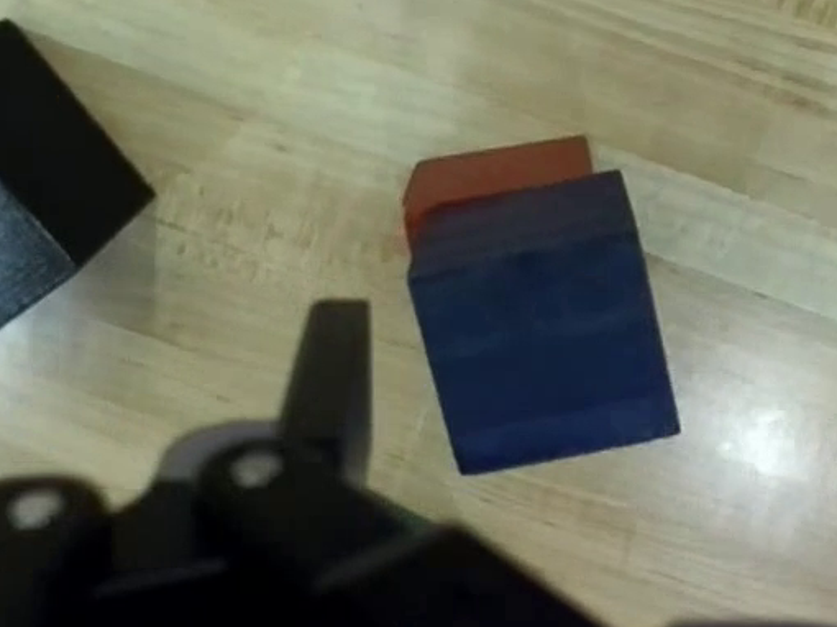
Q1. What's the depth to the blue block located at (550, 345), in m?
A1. 0.258 meters, roughly.

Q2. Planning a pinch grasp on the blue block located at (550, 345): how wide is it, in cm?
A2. Something like 5.0 centimeters.

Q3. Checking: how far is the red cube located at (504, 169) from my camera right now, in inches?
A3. It's roughly 13.1 inches from the lens.

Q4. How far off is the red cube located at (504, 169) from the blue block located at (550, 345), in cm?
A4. Approximately 8.5 centimeters.

